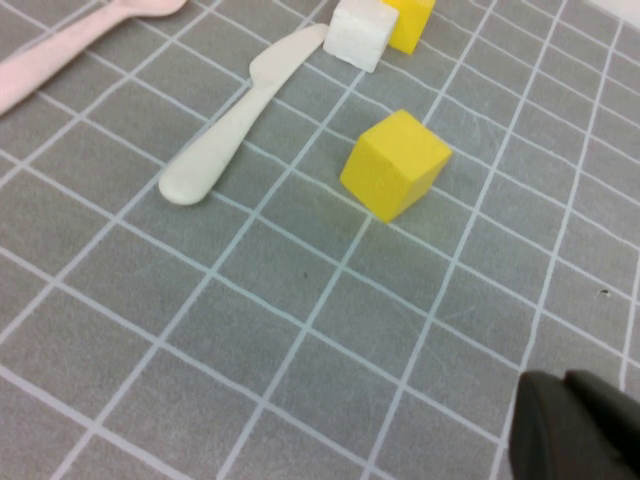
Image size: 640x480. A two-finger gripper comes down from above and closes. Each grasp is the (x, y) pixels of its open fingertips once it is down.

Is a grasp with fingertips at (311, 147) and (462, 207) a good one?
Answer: Yes

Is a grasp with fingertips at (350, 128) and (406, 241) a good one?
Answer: Yes

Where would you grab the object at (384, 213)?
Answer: [[348, 143], [428, 216]]

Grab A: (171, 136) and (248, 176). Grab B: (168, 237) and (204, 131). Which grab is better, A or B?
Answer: A

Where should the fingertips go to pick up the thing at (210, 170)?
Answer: [[183, 126], [255, 168]]

